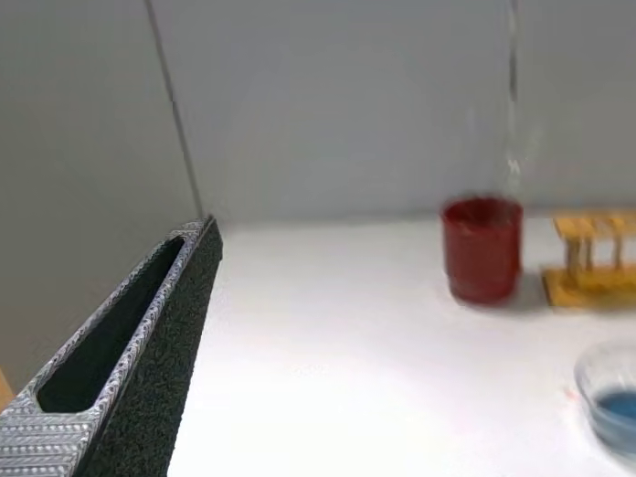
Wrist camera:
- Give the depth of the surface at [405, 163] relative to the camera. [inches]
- 28.9 inches
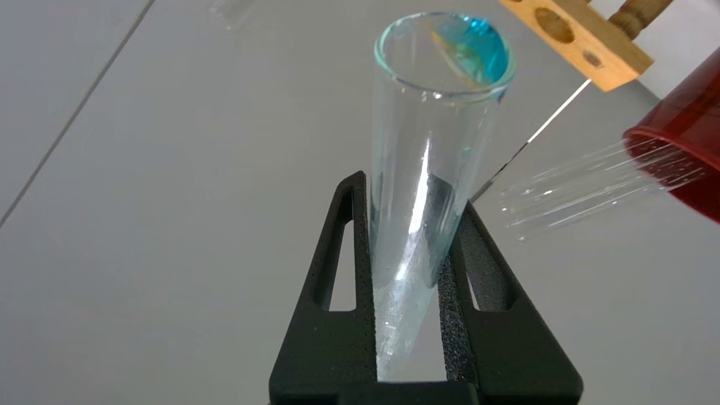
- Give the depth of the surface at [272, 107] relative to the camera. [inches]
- 17.4 inches
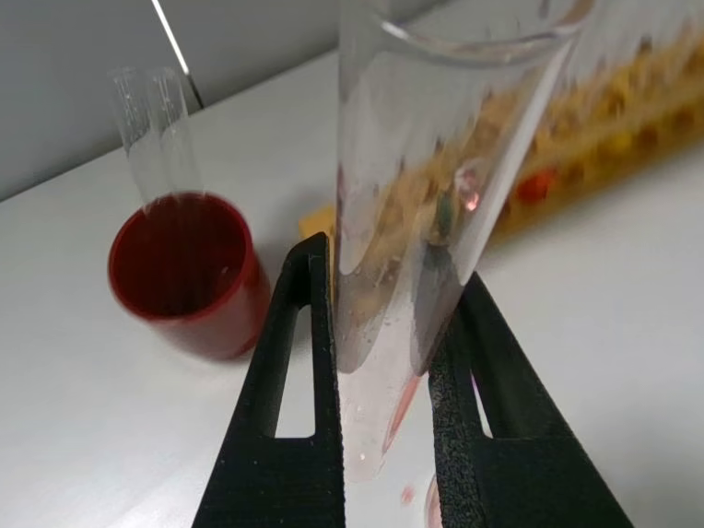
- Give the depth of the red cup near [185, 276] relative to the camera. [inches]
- 14.7 inches
